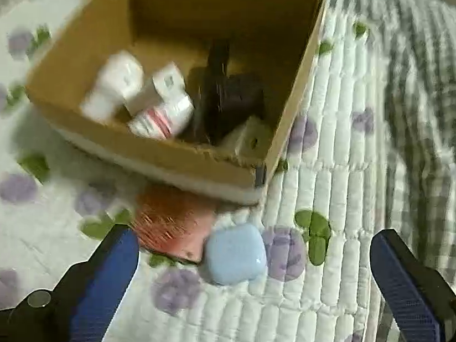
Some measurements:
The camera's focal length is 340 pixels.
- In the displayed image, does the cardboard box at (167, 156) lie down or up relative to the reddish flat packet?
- up
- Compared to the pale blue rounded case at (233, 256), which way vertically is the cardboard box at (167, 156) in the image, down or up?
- up
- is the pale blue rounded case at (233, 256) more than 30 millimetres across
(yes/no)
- yes
